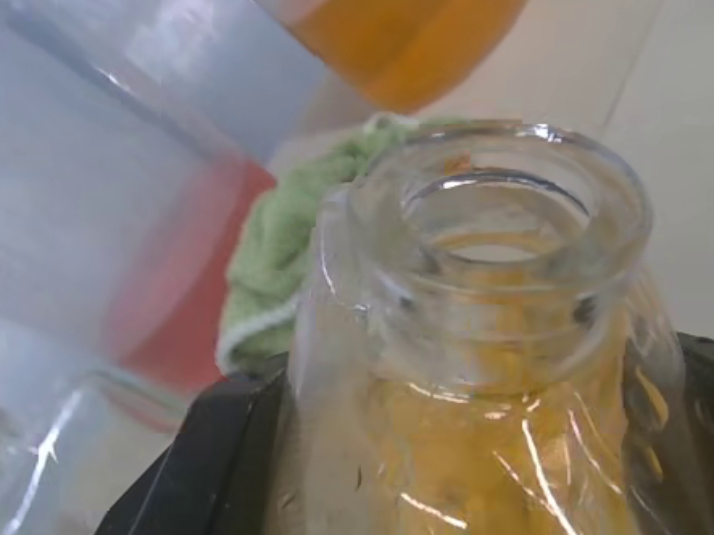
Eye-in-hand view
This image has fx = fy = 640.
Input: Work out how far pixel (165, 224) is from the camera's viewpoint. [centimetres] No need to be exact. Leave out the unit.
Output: 35
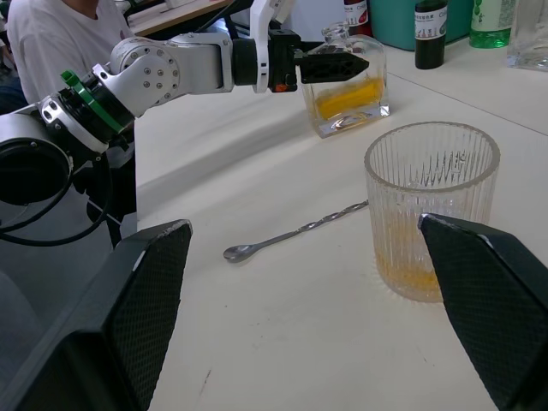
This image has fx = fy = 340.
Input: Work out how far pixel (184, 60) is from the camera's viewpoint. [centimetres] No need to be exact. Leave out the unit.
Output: 33
